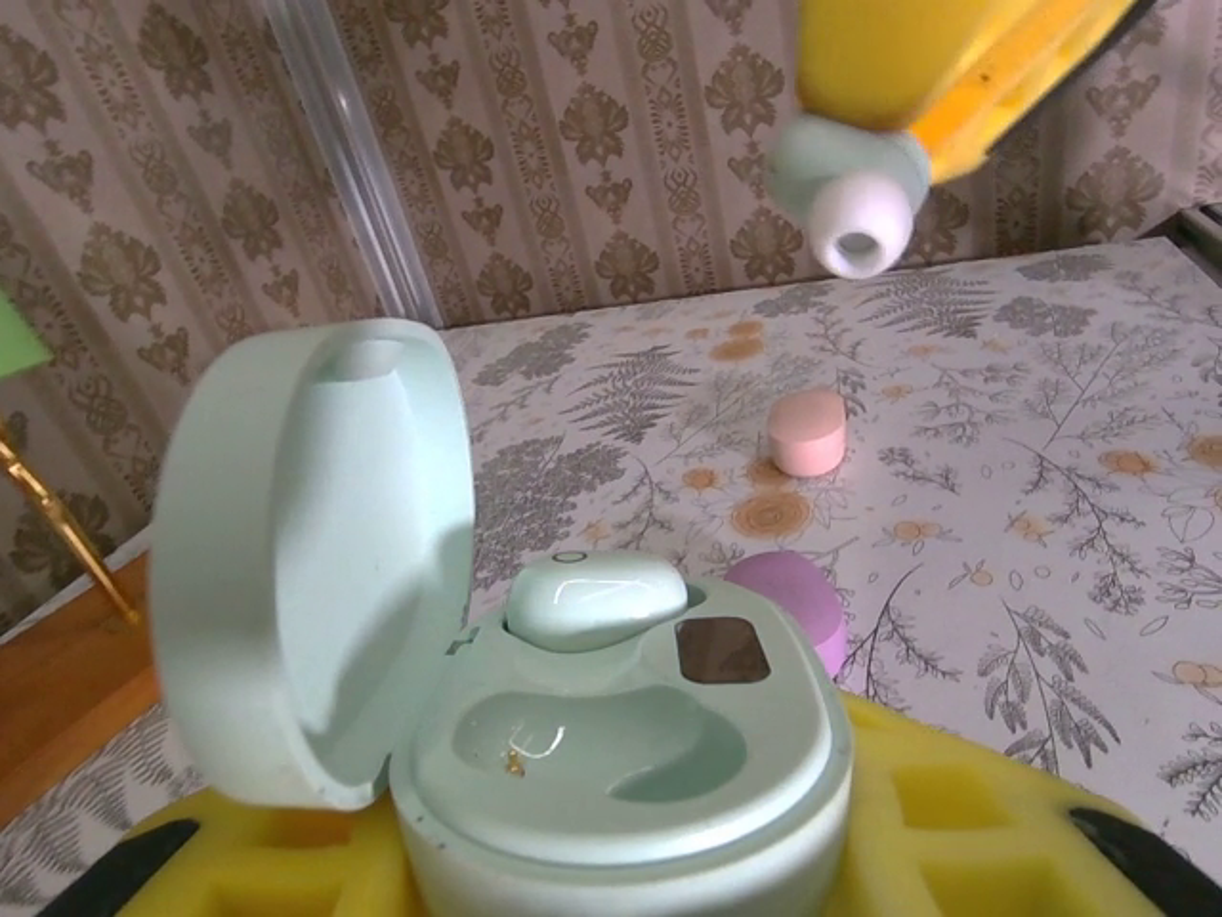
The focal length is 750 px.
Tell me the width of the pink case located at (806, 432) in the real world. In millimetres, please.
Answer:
40 millimetres
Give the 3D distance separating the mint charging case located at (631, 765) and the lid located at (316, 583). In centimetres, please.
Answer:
3.3 centimetres
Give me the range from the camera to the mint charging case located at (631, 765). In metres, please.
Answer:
0.061 metres
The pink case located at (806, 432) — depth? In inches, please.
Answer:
15.1 inches
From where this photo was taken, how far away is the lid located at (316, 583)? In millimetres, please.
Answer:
69 millimetres
